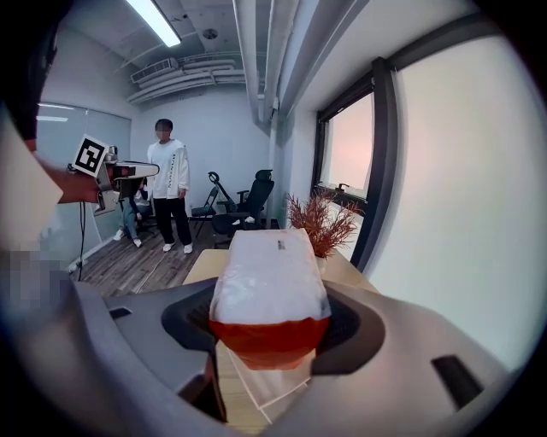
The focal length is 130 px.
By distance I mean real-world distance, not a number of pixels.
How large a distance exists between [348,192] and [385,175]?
43.1 centimetres

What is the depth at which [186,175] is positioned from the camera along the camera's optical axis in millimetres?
1300

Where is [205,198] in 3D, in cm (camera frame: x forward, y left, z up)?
(248.2, 139.4, 40.9)

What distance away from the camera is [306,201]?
1541mm

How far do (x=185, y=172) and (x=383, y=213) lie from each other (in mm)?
1823

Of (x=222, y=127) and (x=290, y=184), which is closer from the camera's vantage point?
(x=290, y=184)

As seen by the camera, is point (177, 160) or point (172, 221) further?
point (172, 221)

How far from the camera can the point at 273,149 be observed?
6.019ft

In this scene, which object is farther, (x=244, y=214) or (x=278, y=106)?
(x=278, y=106)

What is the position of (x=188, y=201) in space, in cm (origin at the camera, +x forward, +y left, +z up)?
(245.5, 179.7, 36.7)

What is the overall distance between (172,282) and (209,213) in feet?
4.02

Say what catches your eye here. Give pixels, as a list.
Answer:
- tissue pack (269, 282)

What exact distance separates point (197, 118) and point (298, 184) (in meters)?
2.38

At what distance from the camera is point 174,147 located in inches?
45.13

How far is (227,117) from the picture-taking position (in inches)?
77.99

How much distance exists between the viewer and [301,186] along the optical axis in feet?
4.82

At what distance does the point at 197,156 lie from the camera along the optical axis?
2173 mm

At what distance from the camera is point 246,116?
79.31 inches
